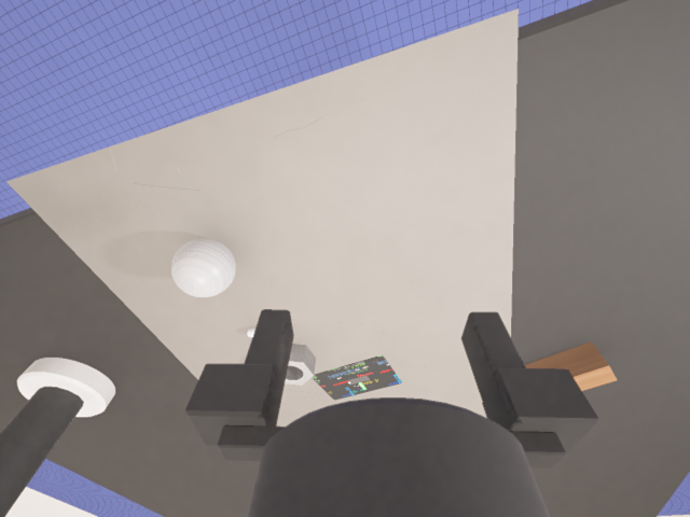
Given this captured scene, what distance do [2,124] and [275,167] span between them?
5.052 ft

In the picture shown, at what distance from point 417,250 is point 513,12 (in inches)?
5.72

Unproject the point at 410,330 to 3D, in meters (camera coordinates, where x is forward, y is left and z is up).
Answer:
(0.293, -0.061, -0.067)

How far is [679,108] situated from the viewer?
176 mm

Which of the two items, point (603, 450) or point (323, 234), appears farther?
point (603, 450)

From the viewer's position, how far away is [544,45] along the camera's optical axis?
6.36 inches

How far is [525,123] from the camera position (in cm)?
18.4

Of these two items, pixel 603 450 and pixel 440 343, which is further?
pixel 603 450

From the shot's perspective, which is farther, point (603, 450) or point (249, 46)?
point (249, 46)

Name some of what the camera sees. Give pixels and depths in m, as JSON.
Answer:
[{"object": "block", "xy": [580, 365], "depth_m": 0.287}, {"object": "nut", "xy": [302, 361], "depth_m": 0.296}, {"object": "ball", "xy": [203, 267], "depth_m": 0.210}, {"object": "card", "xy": [357, 378], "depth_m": 0.341}]

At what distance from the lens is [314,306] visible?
0.279 m

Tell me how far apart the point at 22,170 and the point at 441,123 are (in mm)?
1687

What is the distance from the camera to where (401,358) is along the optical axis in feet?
1.044

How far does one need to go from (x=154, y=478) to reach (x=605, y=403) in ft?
2.258

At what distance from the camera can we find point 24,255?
25.9 centimetres

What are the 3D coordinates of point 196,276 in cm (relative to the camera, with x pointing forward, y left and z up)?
(20.9, 9.9, -1.2)

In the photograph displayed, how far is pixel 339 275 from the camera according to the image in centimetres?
25.7

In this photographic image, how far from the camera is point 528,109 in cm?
17.9
